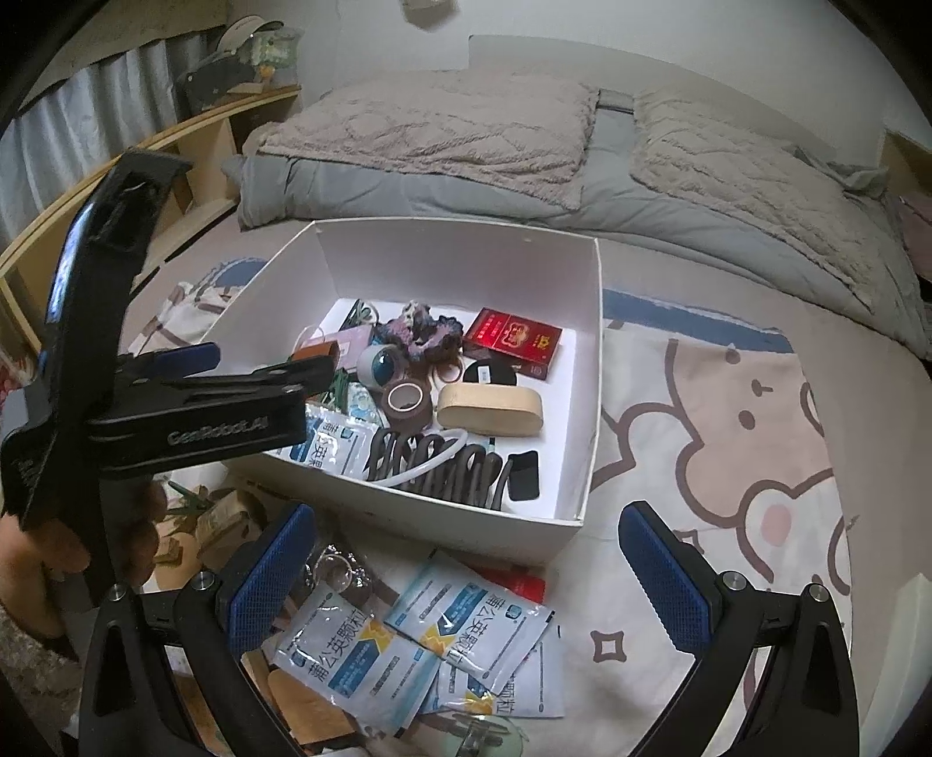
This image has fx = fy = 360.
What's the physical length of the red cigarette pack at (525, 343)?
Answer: 3.4 inches
